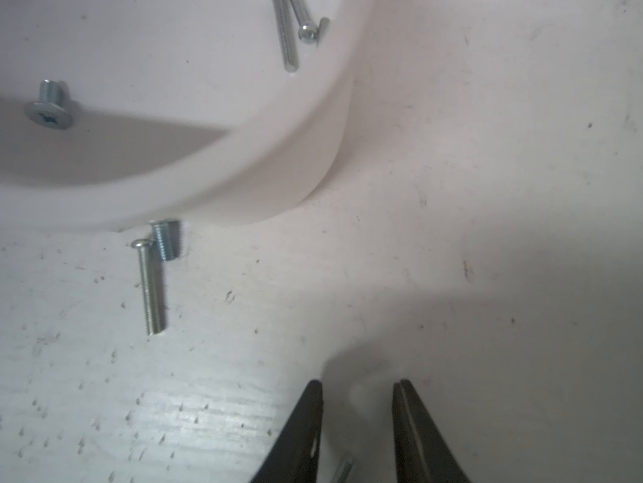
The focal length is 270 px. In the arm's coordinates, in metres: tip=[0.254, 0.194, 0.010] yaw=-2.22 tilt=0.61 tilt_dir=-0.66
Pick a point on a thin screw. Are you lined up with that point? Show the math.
Thin screw: pixel (309, 29)
Going straight down, the gripper lands at: (357, 388)
Error right in the picture: about -0.021 m
Error up in the picture: about 0.137 m
Picture right, in the arm's axes = (cos(yaw), sin(yaw)) = (cos(-2.22), sin(-2.22)) = (-0.605, -0.797)
Picture up, in the arm's axes = (-sin(yaw), cos(yaw)) = (0.797, -0.605)
Move = error right * picture right + error up * picture up = -0.021 * (-0.605, -0.797) + 0.137 * (0.797, -0.605) = (0.122, -0.066) m
Goal = tip + move = (0.254, 0.194) + (0.122, -0.066) = (0.376, 0.128) m
Length of the move = sqrt(0.122^2 + (-0.066)^2) = 0.139 m
Lined up (within 0.02 m)? 0.139 >= 0.02, so no
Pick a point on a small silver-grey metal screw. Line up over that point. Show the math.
Small silver-grey metal screw: pixel (143, 245)
Going straight down, the gripper lands at: (357, 388)
Error right in the picture: about -0.083 m
Error up in the picture: about 0.049 m
Picture right, in the arm's axes = (cos(yaw), sin(yaw)) = (cos(-2.22), sin(-2.22)) = (-0.605, -0.797)
Picture up, in the arm's axes = (-sin(yaw), cos(yaw)) = (0.797, -0.605)
Move = error right * picture right + error up * picture up = -0.083 * (-0.605, -0.797) + 0.049 * (0.797, -0.605) = (0.089, 0.037) m
Goal = tip + move = (0.254, 0.194) + (0.089, 0.037) = (0.343, 0.231) m
Length of the move = sqrt(0.089^2 + 0.037^2) = 0.096 m
Lined up before moving (within 0.02 m)? 0.096 >= 0.02, so no
